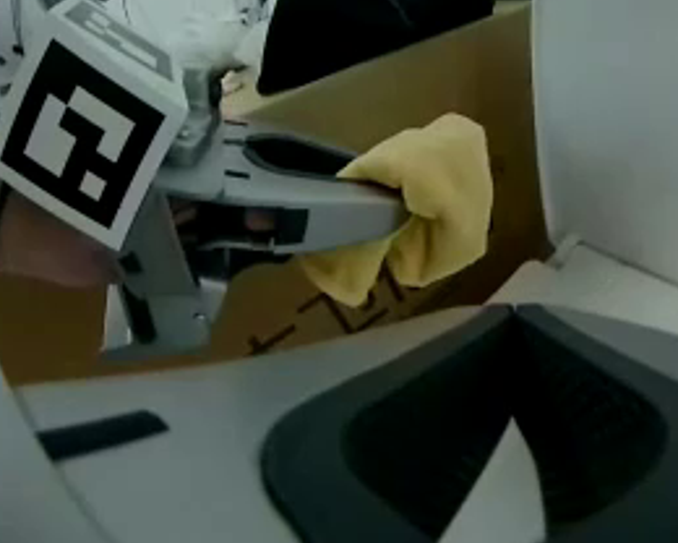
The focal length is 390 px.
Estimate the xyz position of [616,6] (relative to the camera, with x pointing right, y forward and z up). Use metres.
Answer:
(0.171, 0.169, 0.165)

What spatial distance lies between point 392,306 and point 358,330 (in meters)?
0.04

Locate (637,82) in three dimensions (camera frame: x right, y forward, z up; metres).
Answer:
(0.194, 0.189, 0.118)

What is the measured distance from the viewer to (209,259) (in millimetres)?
213

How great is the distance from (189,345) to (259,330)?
0.18m

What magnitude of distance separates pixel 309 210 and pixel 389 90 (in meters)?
0.19

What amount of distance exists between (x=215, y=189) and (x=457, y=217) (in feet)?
0.39

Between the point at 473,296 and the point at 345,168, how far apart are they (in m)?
0.36

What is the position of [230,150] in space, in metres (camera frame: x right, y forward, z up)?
(-0.058, 0.211, 0.059)

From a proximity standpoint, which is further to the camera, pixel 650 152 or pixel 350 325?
pixel 350 325

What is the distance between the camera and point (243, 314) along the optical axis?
0.40 m

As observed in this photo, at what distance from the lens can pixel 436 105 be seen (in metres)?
0.36

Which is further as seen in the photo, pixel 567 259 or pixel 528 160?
pixel 528 160

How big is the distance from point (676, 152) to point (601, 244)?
0.14 meters

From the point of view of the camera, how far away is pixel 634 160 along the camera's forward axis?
22.9cm

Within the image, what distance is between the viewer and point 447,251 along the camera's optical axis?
22.2 cm

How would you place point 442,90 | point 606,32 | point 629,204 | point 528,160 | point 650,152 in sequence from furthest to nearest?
1. point 528,160
2. point 442,90
3. point 629,204
4. point 650,152
5. point 606,32

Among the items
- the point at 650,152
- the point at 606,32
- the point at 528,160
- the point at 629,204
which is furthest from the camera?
the point at 528,160

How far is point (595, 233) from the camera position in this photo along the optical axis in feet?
1.04

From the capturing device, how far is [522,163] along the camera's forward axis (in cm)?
44.8

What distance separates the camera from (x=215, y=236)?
0.20m

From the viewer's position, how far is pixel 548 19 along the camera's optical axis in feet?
0.73
